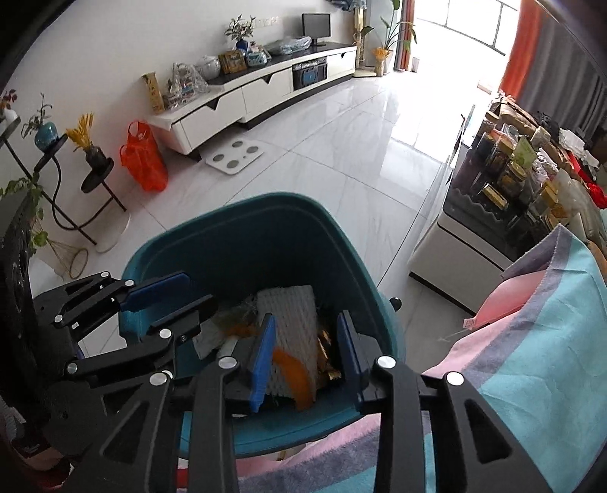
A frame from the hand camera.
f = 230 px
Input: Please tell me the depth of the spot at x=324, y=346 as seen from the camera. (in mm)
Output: 214
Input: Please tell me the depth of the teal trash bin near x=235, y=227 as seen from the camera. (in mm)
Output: 211
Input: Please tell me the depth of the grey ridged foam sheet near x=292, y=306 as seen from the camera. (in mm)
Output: 223
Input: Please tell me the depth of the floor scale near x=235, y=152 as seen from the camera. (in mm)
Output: 1277
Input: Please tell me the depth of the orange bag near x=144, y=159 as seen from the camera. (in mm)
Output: 933
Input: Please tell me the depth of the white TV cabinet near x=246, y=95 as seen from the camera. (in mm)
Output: 1186
